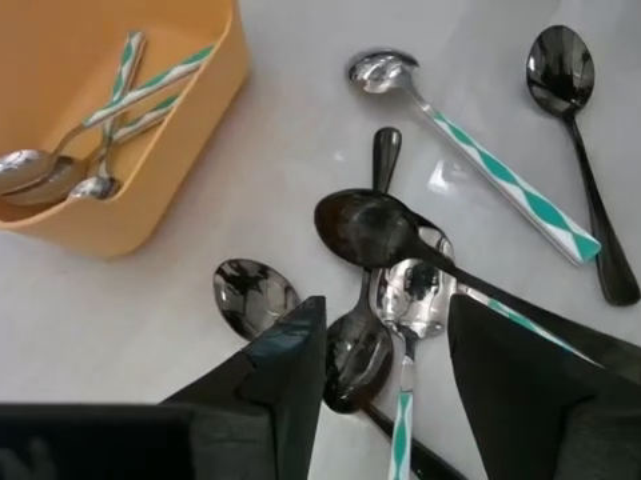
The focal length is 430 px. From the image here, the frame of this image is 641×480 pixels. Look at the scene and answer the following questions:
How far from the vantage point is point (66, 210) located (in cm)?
21.7

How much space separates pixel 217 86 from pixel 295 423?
254 mm

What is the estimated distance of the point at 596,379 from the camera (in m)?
0.061

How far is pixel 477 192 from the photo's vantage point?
260 millimetres

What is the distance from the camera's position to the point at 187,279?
0.277 metres

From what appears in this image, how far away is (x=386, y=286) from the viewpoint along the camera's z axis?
0.776 ft

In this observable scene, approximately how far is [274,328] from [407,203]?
0.645 feet

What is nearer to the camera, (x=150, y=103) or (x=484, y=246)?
(x=484, y=246)

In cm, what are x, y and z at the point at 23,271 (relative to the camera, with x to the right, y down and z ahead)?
(-20.2, 2.1, 30.2)

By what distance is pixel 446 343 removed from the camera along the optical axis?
0.755 feet

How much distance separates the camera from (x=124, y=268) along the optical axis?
288 mm

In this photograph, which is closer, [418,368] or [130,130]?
[418,368]

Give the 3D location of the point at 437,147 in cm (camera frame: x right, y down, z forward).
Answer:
(7.6, -6.0, 27.7)

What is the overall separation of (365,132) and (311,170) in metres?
0.044

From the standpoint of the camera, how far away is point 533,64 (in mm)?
262

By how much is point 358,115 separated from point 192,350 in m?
0.186

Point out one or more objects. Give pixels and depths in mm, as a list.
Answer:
- striped-handled spoon (411,296): 230 mm

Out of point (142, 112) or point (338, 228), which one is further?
point (142, 112)
